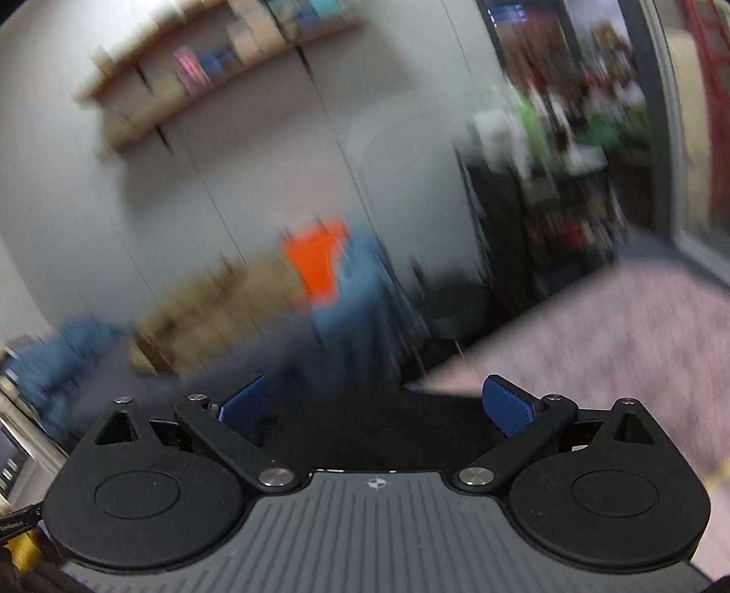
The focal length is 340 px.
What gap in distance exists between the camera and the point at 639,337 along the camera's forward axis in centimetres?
35.6

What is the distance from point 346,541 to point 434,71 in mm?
1425

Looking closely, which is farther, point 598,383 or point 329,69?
point 329,69

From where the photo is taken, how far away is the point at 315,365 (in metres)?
0.880

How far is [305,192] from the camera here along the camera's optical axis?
4.258 ft

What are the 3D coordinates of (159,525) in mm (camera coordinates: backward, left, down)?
(-39, 35, 36)

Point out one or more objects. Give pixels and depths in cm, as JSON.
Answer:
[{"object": "pinkish carpet", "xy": [615, 329], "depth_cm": 38.9}]

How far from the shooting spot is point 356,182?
1.297 metres

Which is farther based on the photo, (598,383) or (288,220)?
(288,220)

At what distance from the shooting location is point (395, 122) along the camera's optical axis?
117.9 cm

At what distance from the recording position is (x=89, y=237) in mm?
1304

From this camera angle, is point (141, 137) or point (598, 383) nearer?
point (598, 383)

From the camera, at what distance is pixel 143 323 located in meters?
1.090

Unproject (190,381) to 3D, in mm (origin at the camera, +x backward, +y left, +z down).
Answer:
(-881, 537, 216)

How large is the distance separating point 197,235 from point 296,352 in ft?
2.899

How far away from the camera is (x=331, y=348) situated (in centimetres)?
88.2

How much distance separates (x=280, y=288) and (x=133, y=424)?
810 mm

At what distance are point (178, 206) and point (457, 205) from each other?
3.974 feet
